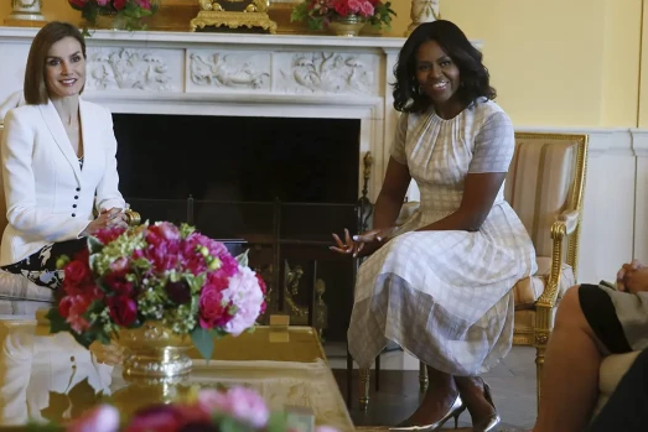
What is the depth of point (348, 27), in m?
4.871
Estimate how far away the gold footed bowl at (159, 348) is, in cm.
245.9
